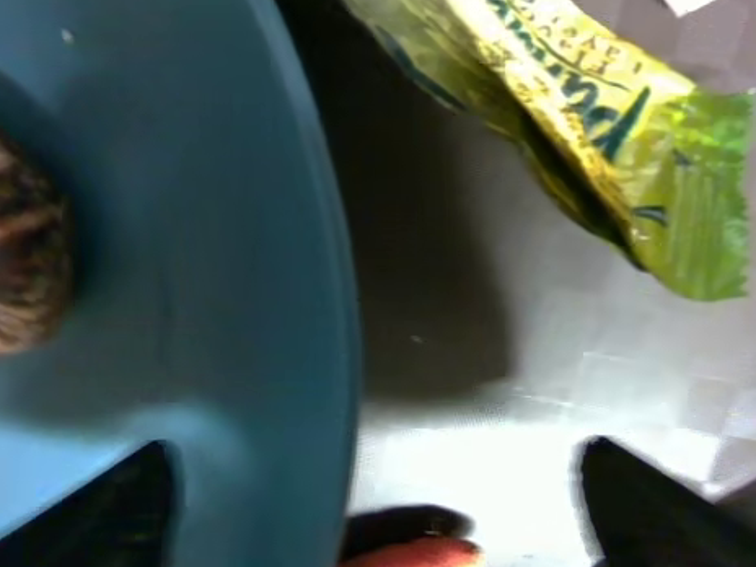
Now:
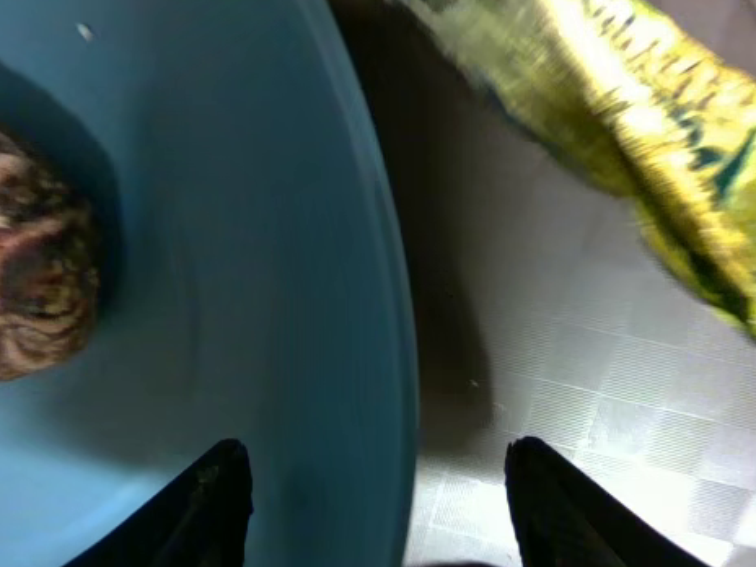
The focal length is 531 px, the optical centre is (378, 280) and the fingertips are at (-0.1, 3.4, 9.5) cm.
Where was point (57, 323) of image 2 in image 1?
[32, 309]
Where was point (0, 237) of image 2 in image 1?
out of view
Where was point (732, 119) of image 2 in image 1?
[625, 84]
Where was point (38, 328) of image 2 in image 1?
[13, 313]
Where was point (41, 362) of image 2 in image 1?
[14, 345]
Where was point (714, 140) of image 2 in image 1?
[607, 101]
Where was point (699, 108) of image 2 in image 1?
[596, 74]
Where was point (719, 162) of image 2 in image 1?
[611, 119]
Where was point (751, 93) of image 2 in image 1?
[642, 62]
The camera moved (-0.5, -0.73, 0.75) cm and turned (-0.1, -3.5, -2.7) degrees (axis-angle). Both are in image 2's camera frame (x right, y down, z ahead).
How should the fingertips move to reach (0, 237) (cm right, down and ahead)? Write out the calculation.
In image 1: out of view, so can't triangulate
Depth by eye ≈ 8.4 cm
Right of the camera = (x − centre x) × depth ÷ focal length = (0 − 378) × 8.4 ÷ 531 = -6.0 cm
Down from the camera = (y − centre y) × depth ÷ focal length = (237 − 280) × 8.4 ÷ 531 = -0.7 cm
Offset = (right, down, depth) − fingertips = (-6.0, -0.7, 8.4) − (-0.1, 3.4, 9.5) = (-5.9, -4.1, -1.1) cm
Between the fingers? no
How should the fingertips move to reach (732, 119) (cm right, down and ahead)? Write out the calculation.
In image 1: (625, 84)
Lens distortion: small
With the camera's turn undone = (625, 84) rotated by (0.1, 3.5, 2.7) degrees = (675, 90)
Parallax in x = 675 − 732 = -57 px
Pixels from centre = 675 − 378 = 297 px
Depth = (focal length × move right − pixels from centre × move ahead) ÷ parallax = (531 × (-0.5) − 297 × 0.75) ÷ (-57) = (-265.5 − 222.75) ÷ (-57) = -488.25 ÷ (-57) = 8.6 cm
Right of the camera = (x − centre x) × depth ÷ focal length = (732 − 378) × 8.6 ÷ 531 = 5.7 cm
Down from the camera = (y − centre y) × depth ÷ focal length = (119 − 280) × 8.6 ÷ 531 = -2.6 cm
Offset = (right, down, depth) − fingertips = (5.7, -2.6, 8.6) − (-0.1, 3.4, 9.5) = (5.8, -6.0, -0.9) cm
Between the fingers? no
